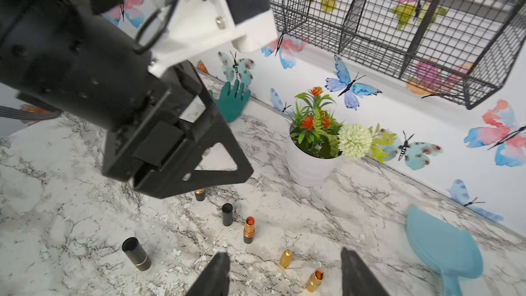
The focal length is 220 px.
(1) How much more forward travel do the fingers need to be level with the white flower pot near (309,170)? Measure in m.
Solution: Roughly 0.318 meters
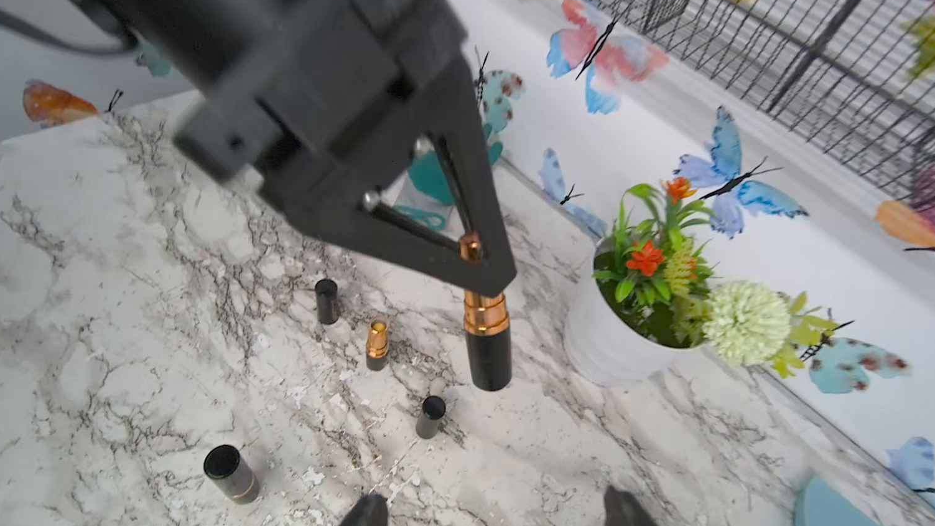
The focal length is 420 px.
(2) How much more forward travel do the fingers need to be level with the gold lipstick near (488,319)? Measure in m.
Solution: Roughly 0.079 meters
